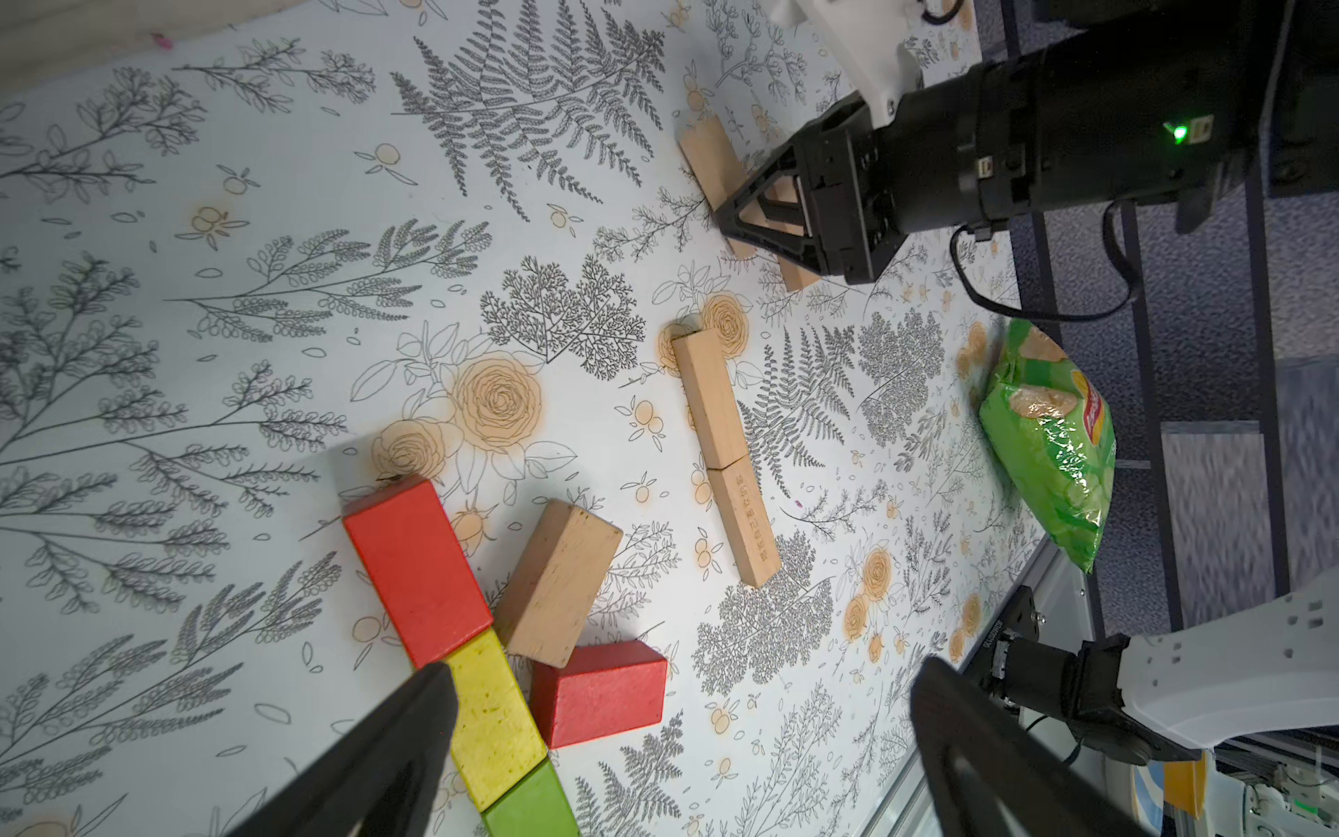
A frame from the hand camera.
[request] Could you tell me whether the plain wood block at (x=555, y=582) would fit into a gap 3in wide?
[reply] yes
